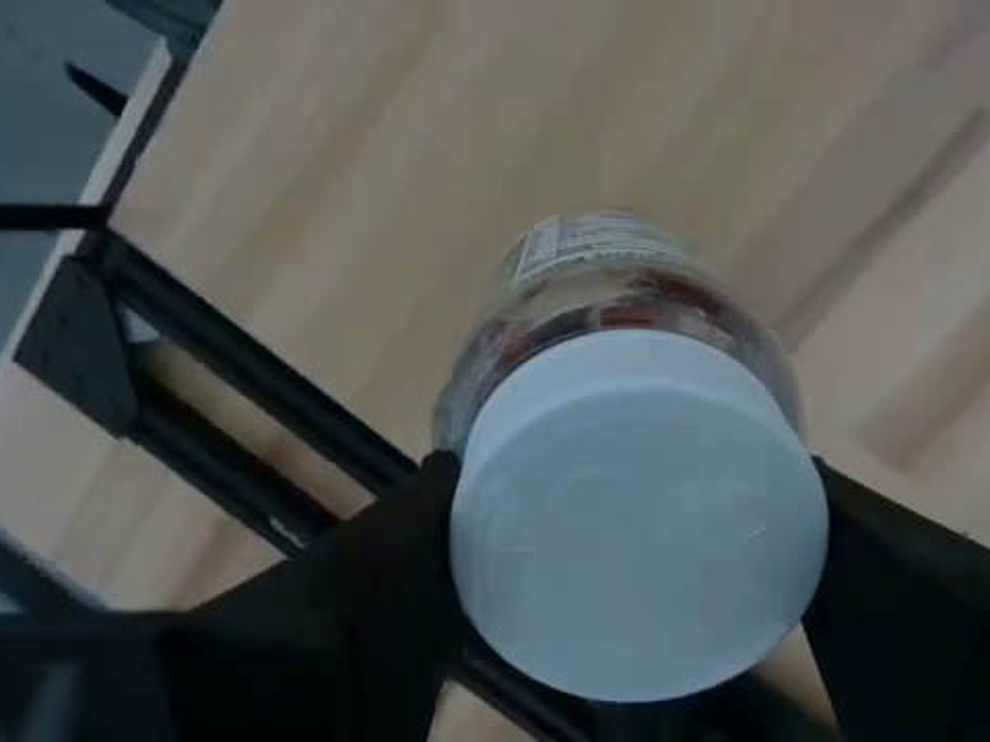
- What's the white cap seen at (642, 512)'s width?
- It's about 1.9 in across.
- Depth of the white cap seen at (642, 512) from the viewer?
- It's 3.2 in away.
